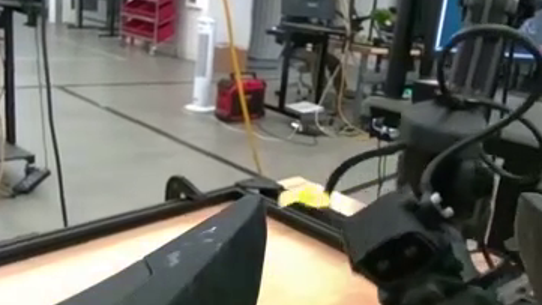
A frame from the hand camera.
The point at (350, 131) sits 4.983 m from the camera.
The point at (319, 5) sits 4.733 m from the camera.
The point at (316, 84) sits 5.033 m from the camera.
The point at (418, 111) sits 0.358 m from the camera.
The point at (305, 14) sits 4.698 m from the camera.
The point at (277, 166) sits 3.812 m from the camera.
